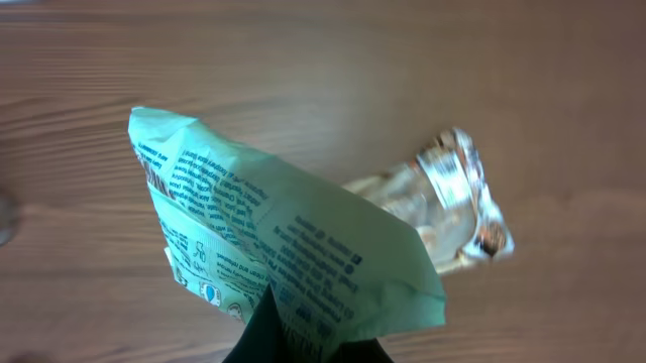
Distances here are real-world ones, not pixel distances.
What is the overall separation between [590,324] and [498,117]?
278mm

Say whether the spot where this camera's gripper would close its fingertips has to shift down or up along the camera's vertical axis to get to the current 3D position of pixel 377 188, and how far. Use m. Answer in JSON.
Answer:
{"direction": "up", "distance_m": 0.026}

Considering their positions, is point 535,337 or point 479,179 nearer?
point 479,179

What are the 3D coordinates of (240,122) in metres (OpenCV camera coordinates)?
(-0.091, -0.066, 0.374)

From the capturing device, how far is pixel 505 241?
36.6 cm

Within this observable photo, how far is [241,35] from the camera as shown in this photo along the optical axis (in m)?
0.372

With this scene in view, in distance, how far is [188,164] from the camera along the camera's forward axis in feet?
0.320

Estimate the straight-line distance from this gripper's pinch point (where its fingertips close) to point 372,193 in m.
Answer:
0.277

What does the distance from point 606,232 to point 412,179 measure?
260 mm

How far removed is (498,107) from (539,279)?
0.214 m

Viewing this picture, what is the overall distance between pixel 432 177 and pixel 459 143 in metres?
0.055

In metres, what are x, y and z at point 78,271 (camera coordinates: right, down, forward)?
(-0.274, 0.104, 0.367)

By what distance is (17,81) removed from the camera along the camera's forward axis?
0.360 meters

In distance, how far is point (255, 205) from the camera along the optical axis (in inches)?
3.24

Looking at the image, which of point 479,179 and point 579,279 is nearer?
point 479,179

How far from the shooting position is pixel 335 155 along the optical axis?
14.95 inches

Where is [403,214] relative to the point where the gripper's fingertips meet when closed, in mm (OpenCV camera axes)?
(89, 2, 255)

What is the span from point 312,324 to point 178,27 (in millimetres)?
395

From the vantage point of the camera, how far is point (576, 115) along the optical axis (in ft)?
1.290

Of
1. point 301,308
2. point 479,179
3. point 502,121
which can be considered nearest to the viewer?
point 301,308

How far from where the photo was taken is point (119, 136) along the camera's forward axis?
367 mm

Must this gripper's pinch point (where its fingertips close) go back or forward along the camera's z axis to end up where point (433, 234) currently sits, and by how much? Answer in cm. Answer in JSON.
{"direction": "forward", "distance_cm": 25.9}

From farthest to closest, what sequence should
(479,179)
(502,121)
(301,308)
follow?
(502,121), (479,179), (301,308)

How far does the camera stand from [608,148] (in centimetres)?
39.6

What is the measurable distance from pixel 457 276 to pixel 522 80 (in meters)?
0.248

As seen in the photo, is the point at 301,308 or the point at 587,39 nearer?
the point at 301,308

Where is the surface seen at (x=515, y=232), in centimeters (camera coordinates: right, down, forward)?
(23.5, 6.3, 39.1)
